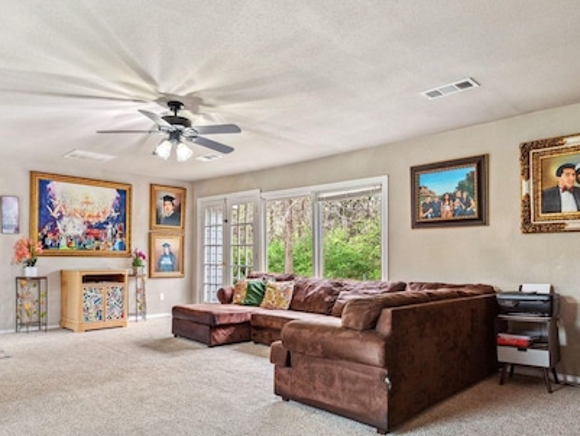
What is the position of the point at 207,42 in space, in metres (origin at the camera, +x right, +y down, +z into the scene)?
(-0.56, -1.17, 3.02)

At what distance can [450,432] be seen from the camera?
274 centimetres

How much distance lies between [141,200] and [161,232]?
2.26 feet

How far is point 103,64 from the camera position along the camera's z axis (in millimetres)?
3266

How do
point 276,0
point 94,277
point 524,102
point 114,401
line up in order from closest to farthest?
point 276,0 → point 114,401 → point 524,102 → point 94,277

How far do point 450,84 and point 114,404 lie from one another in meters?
3.70

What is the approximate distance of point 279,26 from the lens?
2.84 metres

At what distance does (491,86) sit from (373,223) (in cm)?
320

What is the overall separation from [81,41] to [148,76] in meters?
0.62

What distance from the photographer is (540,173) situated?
442 cm

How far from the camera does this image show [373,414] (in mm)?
2736

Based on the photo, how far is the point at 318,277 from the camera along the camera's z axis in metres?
6.22

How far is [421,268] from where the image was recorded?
206 inches

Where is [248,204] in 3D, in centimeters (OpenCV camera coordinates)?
(-73, -20, 749)

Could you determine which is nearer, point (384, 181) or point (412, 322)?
point (412, 322)

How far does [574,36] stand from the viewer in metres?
3.02

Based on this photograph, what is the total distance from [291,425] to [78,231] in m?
5.49

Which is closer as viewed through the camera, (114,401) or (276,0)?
(276,0)

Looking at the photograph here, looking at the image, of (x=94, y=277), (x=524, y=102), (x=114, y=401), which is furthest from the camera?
(x=94, y=277)

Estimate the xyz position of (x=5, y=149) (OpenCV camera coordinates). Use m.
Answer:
(-3.92, -0.92, 5.91)

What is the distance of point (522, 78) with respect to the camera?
3.69m

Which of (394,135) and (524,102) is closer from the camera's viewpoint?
(524,102)

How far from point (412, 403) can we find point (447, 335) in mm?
704
